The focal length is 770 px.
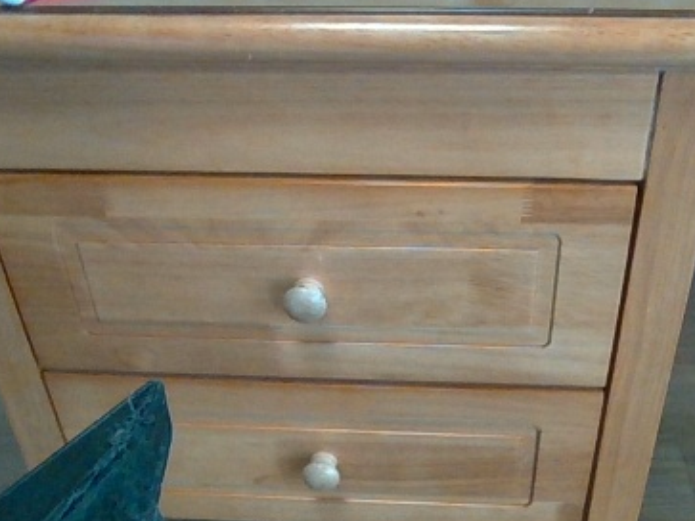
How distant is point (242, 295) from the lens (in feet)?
1.537

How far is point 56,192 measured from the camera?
44.4cm

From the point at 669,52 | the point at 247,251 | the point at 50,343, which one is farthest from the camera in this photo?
the point at 50,343

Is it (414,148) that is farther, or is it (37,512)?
(414,148)

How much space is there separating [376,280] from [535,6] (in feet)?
0.588

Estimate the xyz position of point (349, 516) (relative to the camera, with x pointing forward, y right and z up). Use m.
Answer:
(0.576, 0.002, -0.190)

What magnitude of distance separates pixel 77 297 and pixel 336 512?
0.245m

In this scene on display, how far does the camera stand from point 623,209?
0.404 m

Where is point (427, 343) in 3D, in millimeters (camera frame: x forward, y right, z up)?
(473, 50, -51)

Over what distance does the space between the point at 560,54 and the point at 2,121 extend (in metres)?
0.297

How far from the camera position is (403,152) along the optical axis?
0.402 meters

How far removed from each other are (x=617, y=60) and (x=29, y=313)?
15.04 inches

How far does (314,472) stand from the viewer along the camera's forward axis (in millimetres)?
529

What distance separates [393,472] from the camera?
54.2cm

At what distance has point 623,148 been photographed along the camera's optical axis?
1.259ft

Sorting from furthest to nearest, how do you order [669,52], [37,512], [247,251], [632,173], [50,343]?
[50,343] > [247,251] > [632,173] > [669,52] > [37,512]

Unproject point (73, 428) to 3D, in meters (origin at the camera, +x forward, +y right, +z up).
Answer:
(0.555, -0.191, -0.117)

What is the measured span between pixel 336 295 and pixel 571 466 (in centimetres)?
21.0

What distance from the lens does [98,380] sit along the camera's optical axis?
0.525m

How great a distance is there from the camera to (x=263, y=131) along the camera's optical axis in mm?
406

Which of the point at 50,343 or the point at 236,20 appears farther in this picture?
the point at 50,343

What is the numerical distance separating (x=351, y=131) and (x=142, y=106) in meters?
0.111

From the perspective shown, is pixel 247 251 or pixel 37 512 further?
pixel 247 251
